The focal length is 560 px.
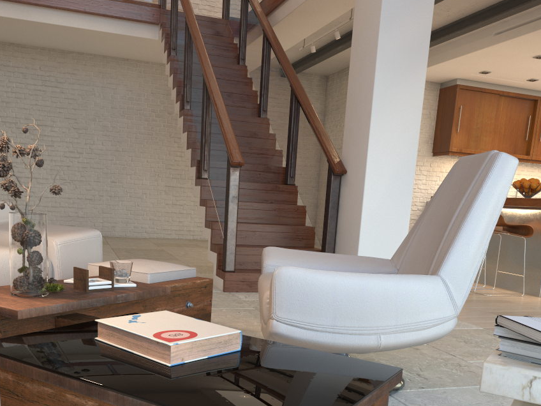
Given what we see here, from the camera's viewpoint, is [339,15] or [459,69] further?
[459,69]

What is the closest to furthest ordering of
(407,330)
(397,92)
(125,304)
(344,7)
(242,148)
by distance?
1. (407,330)
2. (125,304)
3. (397,92)
4. (242,148)
5. (344,7)

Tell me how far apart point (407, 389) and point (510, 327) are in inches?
57.0

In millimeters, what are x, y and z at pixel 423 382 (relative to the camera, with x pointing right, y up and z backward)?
(686, -791, -2399)

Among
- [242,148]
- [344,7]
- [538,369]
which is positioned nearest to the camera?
[538,369]

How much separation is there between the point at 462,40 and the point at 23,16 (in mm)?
5790

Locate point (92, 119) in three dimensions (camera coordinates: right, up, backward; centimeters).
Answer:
(-288, 133, -938)

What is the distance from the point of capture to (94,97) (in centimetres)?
940

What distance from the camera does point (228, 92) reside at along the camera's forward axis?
7.05m

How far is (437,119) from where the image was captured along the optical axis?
969cm

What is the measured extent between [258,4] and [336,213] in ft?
11.4

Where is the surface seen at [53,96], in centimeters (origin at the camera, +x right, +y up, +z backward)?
(-343, 165, -918)

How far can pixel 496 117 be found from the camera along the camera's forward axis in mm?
9631

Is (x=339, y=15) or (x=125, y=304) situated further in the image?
(x=339, y=15)

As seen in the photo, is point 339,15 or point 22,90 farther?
point 22,90

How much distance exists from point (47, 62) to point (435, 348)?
808 centimetres

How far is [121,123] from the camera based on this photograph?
9544 millimetres

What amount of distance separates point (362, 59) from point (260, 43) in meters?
2.55

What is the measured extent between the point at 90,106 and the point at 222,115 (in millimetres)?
5132

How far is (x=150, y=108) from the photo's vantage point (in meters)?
9.70

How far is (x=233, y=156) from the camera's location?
451 cm

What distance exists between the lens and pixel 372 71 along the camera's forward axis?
14.9ft

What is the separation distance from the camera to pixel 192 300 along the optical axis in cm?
260
